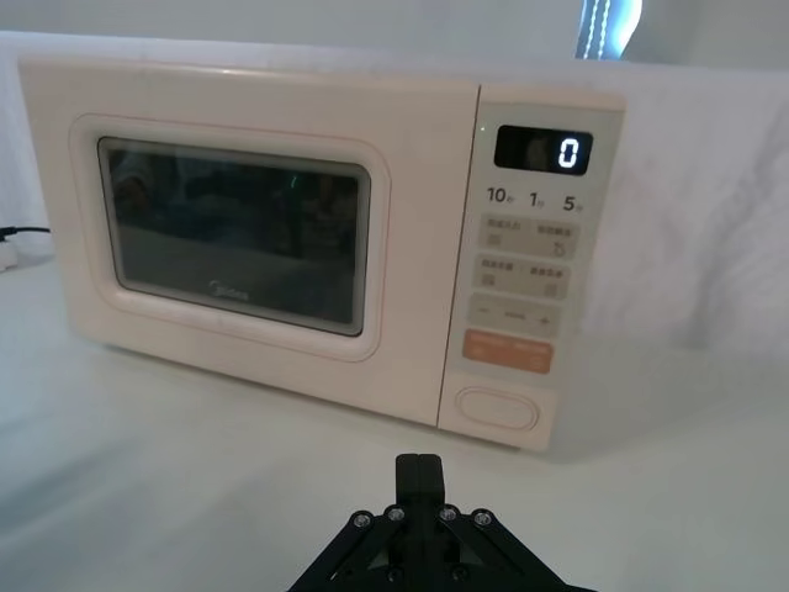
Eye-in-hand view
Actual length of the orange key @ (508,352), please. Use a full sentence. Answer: Judging from the image, the orange key @ (508,352) is about 2.3 in long.
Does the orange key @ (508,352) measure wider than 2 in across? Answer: no
